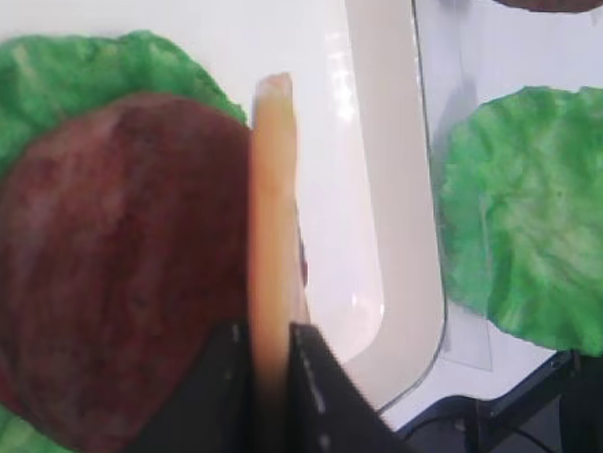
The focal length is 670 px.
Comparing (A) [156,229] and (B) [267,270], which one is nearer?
(B) [267,270]

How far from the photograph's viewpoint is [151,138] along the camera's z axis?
155 millimetres

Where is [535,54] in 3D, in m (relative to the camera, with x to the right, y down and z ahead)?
(0.122, -0.091, 0.358)

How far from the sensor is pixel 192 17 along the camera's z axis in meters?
0.209

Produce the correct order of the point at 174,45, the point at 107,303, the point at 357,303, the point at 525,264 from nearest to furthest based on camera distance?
1. the point at 107,303
2. the point at 174,45
3. the point at 357,303
4. the point at 525,264

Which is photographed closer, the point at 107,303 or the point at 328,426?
the point at 328,426

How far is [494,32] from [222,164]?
21.3 cm

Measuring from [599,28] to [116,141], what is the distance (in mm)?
345

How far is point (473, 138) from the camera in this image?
0.978 ft

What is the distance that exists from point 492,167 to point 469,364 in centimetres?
8.8

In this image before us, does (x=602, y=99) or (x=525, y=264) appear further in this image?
(x=525, y=264)

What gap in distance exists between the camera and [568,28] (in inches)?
14.80

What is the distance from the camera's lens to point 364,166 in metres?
0.271

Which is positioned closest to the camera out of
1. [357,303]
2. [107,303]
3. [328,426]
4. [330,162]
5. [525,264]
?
[328,426]

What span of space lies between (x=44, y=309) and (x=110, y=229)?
2.2 centimetres

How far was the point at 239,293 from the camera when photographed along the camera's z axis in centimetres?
17.9

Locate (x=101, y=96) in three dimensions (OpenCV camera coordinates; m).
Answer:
(-0.051, -0.033, 0.168)

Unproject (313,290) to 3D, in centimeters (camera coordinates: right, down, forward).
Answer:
(0.5, 2.5, 26.2)

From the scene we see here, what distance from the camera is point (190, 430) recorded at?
3.24 inches

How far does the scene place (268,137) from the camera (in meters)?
0.097

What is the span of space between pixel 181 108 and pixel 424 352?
0.165m

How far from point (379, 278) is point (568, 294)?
8.4 centimetres

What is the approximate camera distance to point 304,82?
24.4cm
